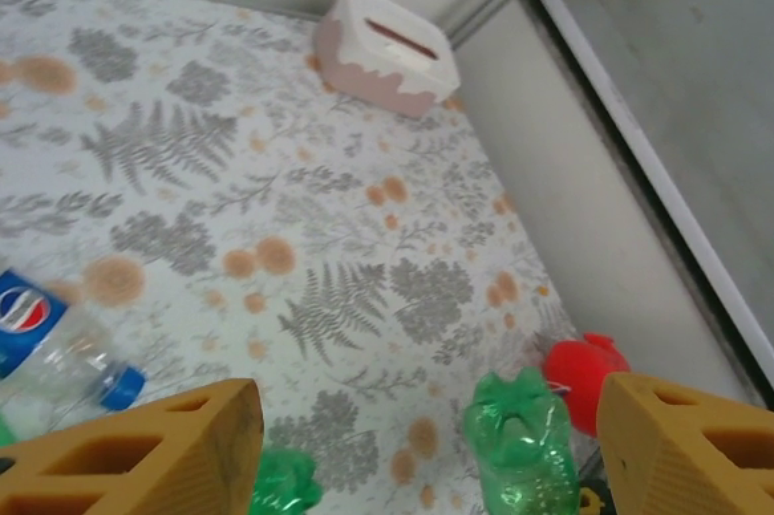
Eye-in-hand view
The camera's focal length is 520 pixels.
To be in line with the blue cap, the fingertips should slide 20.5cm to the left.
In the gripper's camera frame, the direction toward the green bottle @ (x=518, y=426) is down.
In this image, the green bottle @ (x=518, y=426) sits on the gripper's right.
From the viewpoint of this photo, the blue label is 31.1cm away.
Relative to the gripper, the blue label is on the left.
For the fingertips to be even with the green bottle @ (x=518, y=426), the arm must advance 13.5cm.
